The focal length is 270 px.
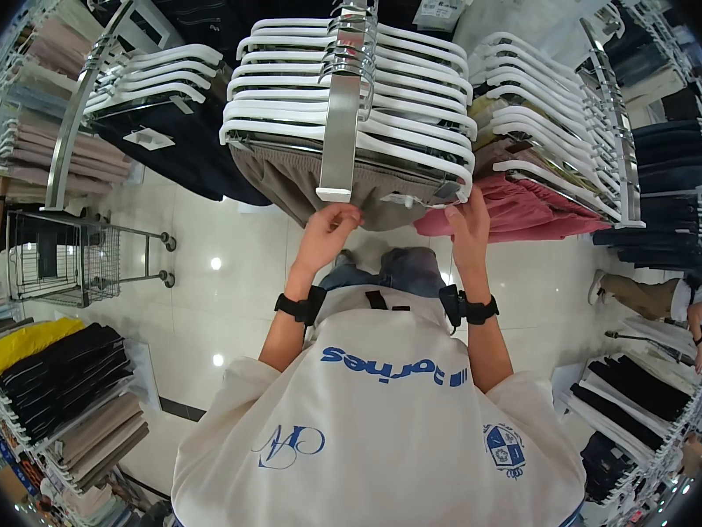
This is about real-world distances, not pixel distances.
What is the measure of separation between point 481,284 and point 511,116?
26.9 centimetres

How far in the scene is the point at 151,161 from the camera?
20.57 inches

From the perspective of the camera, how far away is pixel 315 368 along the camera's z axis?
0.30 m

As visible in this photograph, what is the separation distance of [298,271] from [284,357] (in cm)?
13.7

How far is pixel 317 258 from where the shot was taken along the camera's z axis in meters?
0.41

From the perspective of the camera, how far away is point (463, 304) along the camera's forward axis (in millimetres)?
406

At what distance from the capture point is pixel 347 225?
16.63 inches

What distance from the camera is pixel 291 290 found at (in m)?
0.41

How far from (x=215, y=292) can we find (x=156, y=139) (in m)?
1.26

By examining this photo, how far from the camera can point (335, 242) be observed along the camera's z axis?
414 millimetres

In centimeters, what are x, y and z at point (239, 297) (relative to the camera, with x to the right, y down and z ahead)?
(-67.1, 20.7, 152.7)

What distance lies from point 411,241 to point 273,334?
118.9 centimetres

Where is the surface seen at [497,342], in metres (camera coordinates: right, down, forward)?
(0.236, 0.126, 0.375)

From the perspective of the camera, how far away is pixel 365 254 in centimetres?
139.5

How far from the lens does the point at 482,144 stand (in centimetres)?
40.5

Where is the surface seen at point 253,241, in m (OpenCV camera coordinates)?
(-0.537, -0.123, 1.421)
